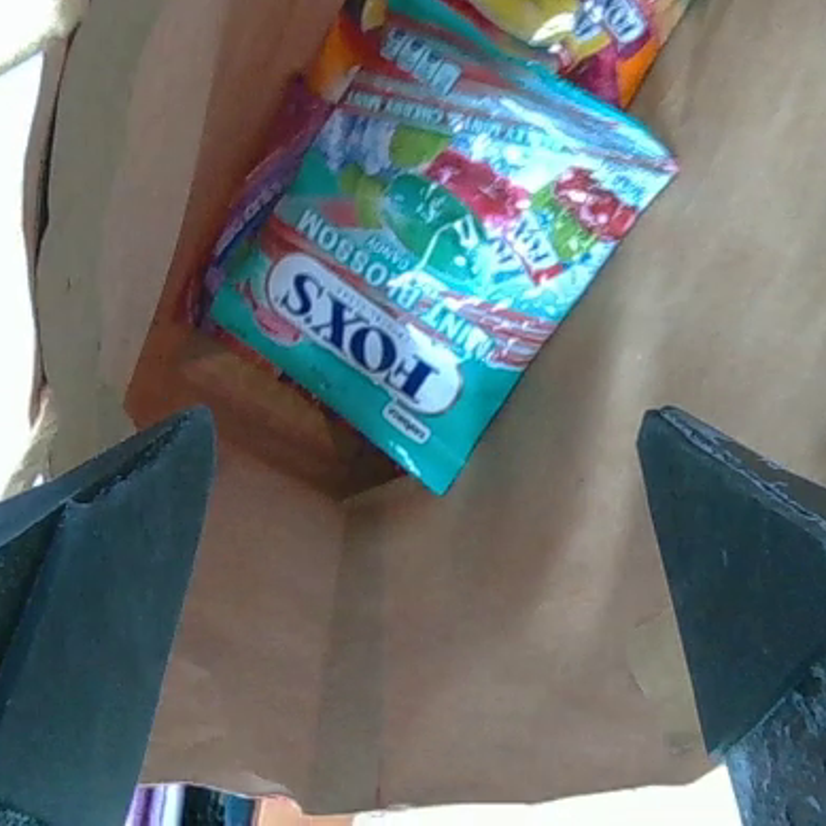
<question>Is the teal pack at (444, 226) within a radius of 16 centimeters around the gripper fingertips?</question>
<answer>No</answer>
